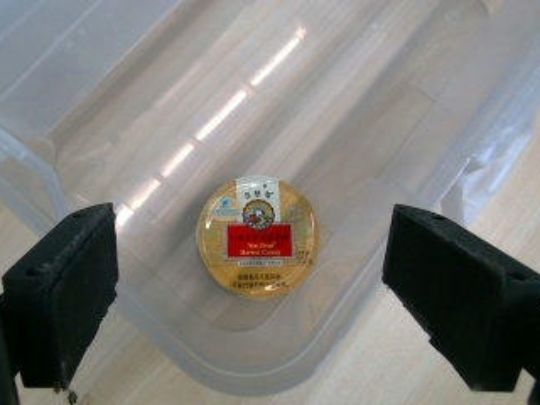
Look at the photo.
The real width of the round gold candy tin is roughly 68 mm.
